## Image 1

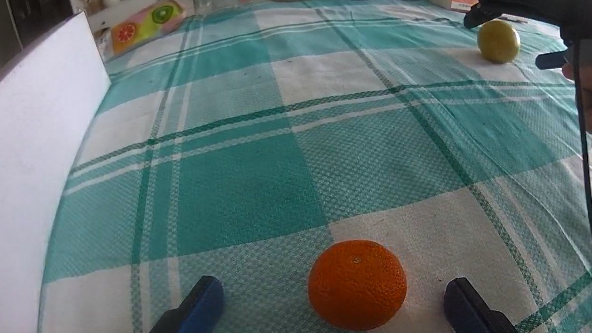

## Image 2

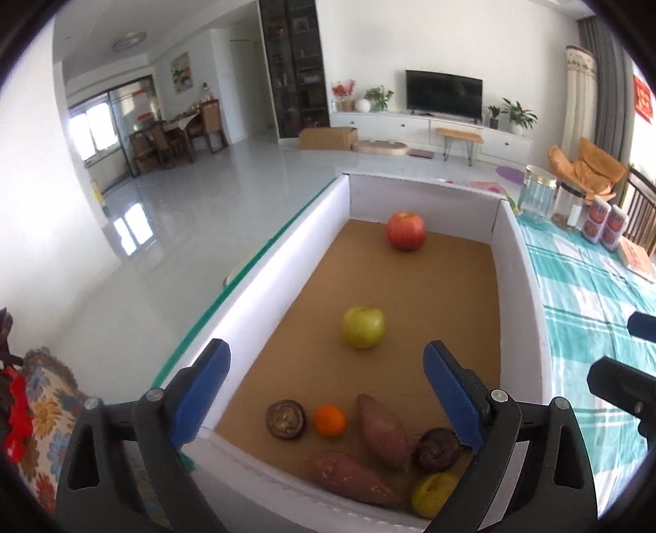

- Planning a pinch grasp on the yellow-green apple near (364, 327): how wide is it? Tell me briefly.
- Best guess: 48 mm.
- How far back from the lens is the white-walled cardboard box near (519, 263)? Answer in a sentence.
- The camera is 245 mm from the white-walled cardboard box near (519, 263).
